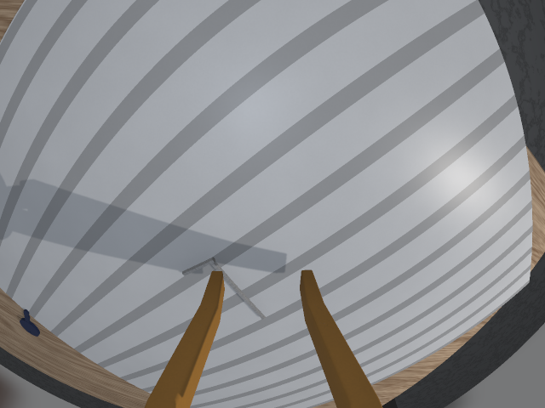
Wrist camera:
I want to know how far the surface at (278, 397) is from the camera. I need it in inches. Answer: 9.6
Can you estimate how far the hex key at (226, 280) is from the surface at (278, 397)? I need it in inches. Answer: 7.5
I need to know: is the hex key at (226, 280) nearer the camera than the surface at (75, 163) is? Write 1 for yes and 0 for no. Answer: 0
The surface at (234, 54) to the surface at (75, 163), how far? I need it in inches. Answer: 3.9
Between the surface at (263, 224) and the surface at (461, 286), which is further from where the shot was taken? Answer: surface at (461, 286)
Could you estimate how far the surface at (234, 54) is from the camera? I need it in inches. Answer: 4.0
what is distance between the surface at (263, 224) and the surface at (461, 286)
I need it in inches. Answer: 6.8
